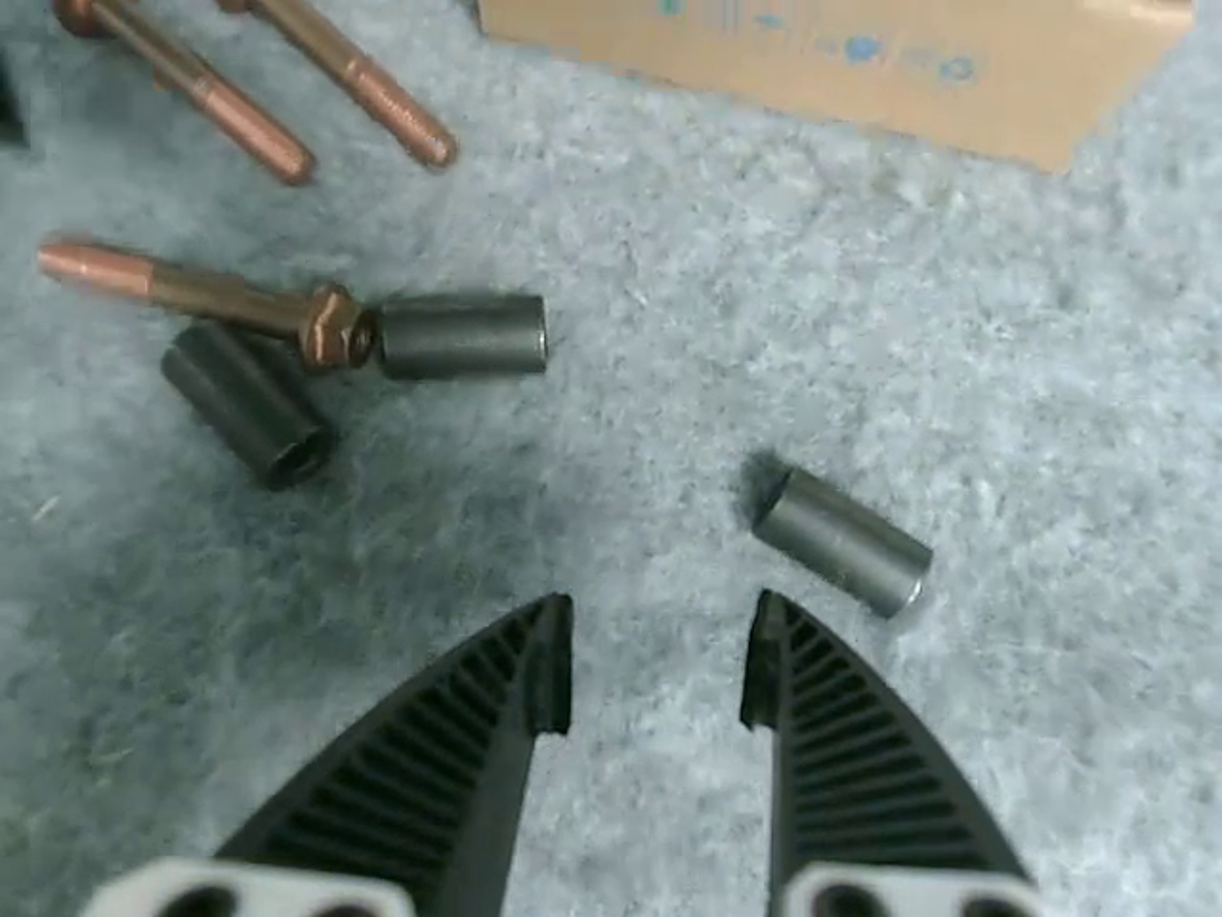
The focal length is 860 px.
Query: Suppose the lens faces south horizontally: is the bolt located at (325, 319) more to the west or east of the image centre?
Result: East.
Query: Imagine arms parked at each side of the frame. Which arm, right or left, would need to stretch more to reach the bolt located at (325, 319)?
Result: Right.
